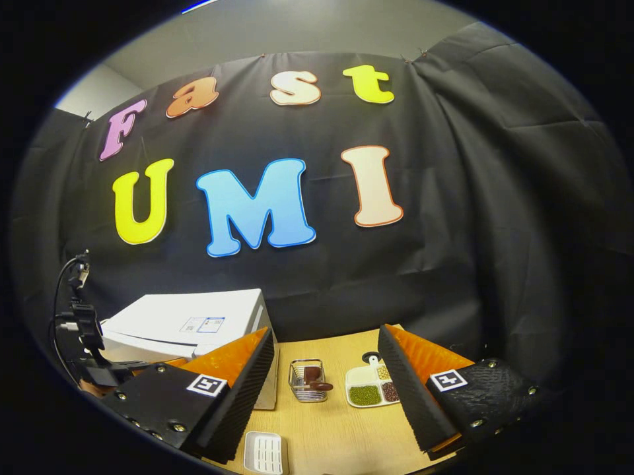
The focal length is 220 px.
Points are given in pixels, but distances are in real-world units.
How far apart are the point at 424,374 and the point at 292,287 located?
56.8cm

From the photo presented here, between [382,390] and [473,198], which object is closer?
[382,390]

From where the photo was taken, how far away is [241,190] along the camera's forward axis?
0.599 metres

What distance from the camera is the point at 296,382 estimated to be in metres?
0.352

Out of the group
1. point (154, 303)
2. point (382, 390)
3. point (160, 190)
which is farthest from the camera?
point (160, 190)

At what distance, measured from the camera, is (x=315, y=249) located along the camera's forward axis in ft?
2.039

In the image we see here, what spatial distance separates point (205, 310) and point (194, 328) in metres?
0.084

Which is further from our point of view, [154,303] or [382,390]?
[154,303]

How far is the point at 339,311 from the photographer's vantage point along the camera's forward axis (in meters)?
0.614

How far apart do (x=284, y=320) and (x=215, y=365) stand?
560 mm

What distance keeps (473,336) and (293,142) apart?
101.5 cm

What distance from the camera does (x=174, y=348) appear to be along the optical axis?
25.0 cm

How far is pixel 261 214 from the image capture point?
60.9cm

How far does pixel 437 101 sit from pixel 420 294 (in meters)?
0.878

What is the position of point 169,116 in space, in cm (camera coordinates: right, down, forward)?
(-56.0, -52.4, 51.6)

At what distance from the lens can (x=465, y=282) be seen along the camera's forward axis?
0.603 metres

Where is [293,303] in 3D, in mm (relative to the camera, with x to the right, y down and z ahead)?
(-72, 228, 609)

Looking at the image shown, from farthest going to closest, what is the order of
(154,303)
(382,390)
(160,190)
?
(160,190)
(154,303)
(382,390)

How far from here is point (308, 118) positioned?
60.6 cm

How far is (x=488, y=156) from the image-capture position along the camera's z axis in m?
0.481

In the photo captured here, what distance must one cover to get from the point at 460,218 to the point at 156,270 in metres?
1.052

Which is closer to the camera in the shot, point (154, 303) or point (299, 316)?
point (154, 303)

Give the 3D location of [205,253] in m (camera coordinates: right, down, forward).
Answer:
(-0.349, 0.055, 0.591)
